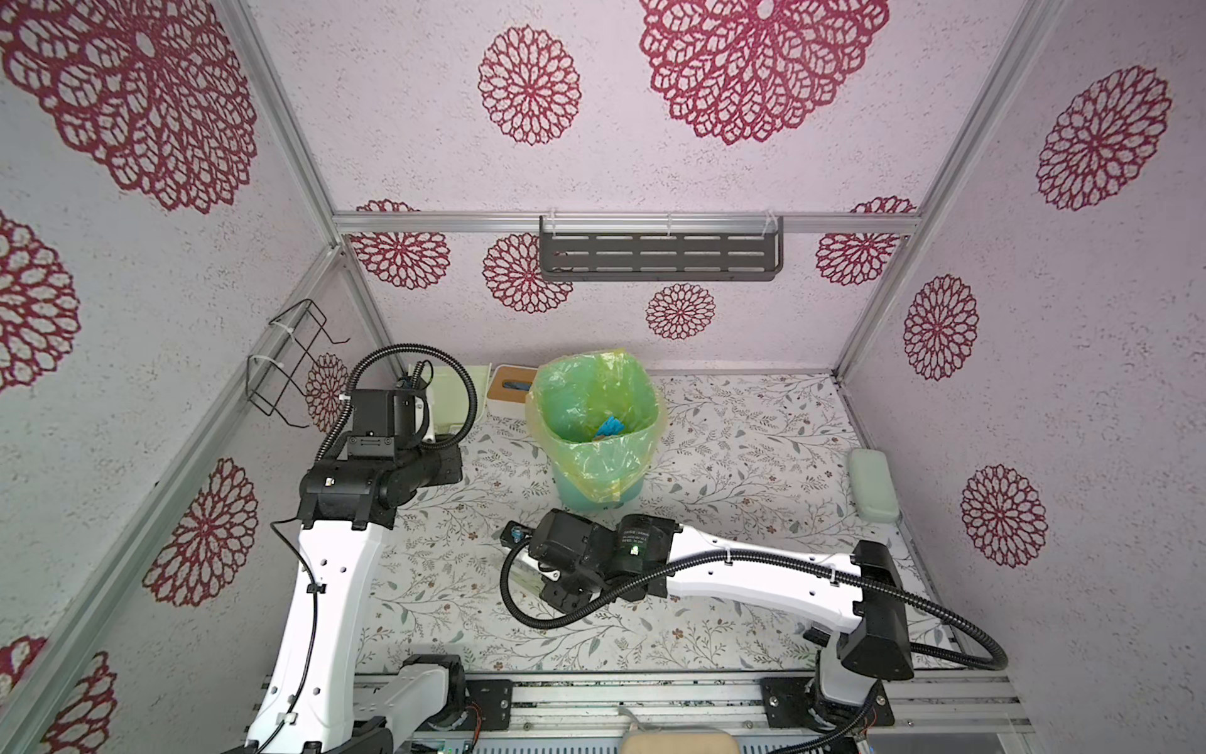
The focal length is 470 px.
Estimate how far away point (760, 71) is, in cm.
76.2
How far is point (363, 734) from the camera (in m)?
0.409
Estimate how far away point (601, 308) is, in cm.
113.5
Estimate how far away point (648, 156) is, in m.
0.864
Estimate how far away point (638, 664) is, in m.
0.801
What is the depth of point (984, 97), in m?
0.779
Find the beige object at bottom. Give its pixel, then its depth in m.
(634, 741), 0.702 m
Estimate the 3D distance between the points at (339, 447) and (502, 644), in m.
0.502
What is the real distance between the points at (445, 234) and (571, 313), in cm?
32.9
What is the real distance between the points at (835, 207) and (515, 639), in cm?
103.8
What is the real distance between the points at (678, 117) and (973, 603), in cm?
103.2
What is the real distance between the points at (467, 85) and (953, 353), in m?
1.004
